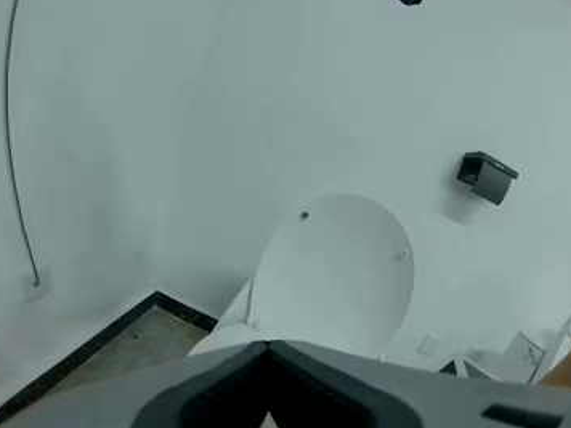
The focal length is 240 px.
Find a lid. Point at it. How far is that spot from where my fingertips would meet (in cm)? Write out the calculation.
Where the fingertips would meet: pixel (278, 334), depth ≈ 11.0 cm
Lid: pixel (340, 265), depth ≈ 56.9 cm
Forward = object depth − fingertip depth = 56.9 − 11.0 = 45.9 cm
Right of the fingertips ≈ 18.4 cm
Down from the fingertips ≈ 5.0 cm
Distance = √(forward² + right² + down²) = √(45.9² + 18.4² + 5.0²) = 49.7 cm
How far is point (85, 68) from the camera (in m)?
0.44
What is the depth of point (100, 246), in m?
0.70
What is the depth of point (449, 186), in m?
0.74
